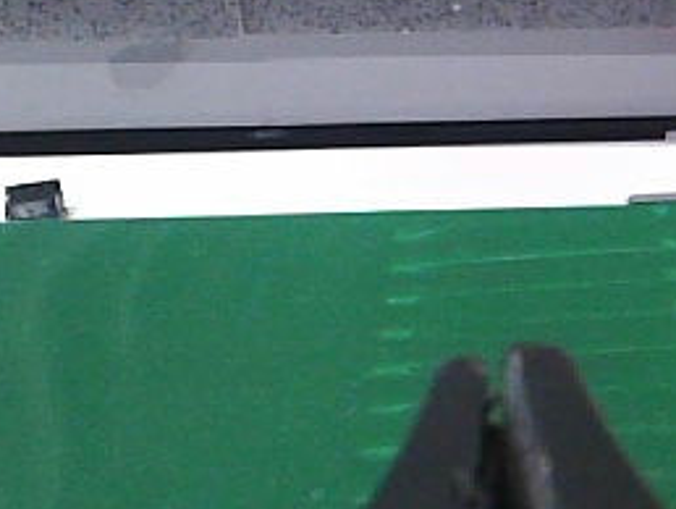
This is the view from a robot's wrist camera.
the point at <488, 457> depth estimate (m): 0.094
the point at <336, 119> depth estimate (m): 0.577
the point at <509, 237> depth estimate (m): 0.365
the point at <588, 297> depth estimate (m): 0.336
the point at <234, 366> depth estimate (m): 0.328
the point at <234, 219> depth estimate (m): 0.388
